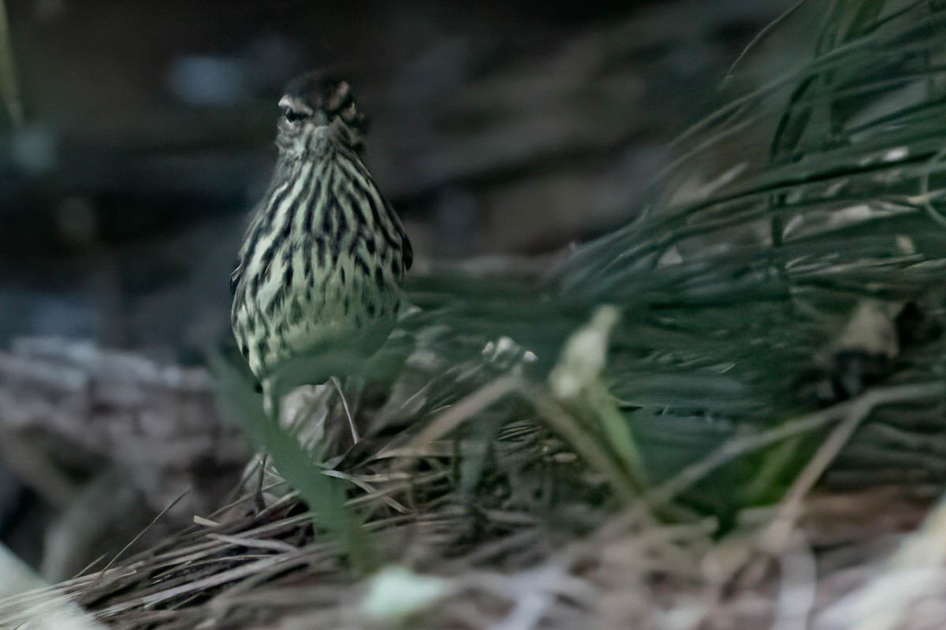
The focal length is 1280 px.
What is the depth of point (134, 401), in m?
0.343
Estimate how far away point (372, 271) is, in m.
0.318
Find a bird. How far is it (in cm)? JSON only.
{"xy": [318, 239], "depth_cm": 31.6}
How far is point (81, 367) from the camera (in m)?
0.335
